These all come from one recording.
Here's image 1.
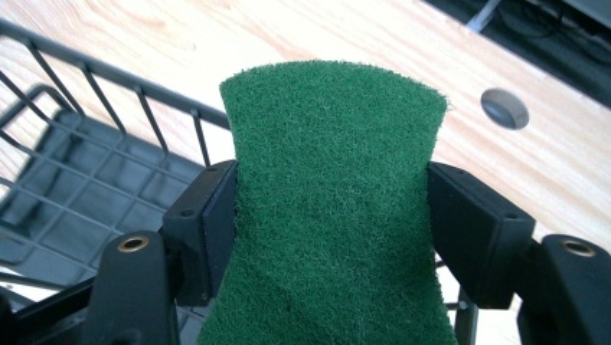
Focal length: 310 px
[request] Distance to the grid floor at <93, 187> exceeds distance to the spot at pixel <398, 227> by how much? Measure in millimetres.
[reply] ~92 mm
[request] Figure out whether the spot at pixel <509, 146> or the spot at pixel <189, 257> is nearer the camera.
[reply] the spot at pixel <189, 257>
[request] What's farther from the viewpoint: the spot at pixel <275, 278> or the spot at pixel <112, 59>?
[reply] the spot at pixel <112, 59>
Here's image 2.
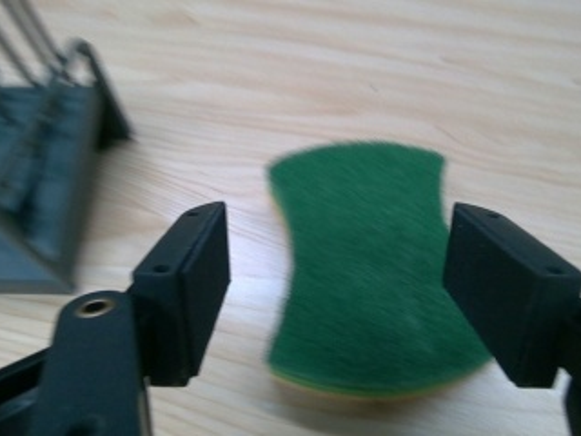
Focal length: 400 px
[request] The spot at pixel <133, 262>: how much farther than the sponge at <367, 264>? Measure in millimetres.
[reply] ~29 mm
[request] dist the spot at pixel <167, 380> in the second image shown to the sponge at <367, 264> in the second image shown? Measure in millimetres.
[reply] ~91 mm
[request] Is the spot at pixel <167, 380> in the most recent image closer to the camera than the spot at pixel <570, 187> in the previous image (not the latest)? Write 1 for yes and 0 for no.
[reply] 1
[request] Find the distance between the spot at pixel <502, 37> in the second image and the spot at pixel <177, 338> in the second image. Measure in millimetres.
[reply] ~285 mm
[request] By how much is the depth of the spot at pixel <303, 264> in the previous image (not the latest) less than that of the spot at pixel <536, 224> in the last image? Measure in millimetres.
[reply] 88 mm
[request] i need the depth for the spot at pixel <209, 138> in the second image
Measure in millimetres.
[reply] ~218 mm
